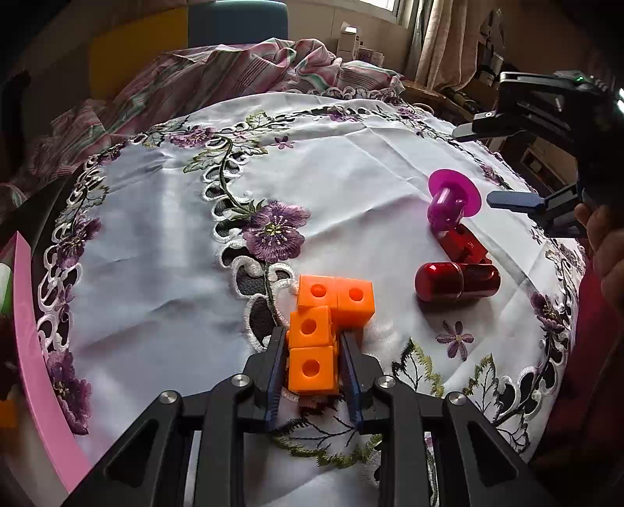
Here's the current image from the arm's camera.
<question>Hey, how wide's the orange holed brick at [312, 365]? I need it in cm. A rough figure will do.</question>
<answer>2 centimeters</answer>
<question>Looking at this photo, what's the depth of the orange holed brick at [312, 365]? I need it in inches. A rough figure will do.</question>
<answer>4 inches</answer>
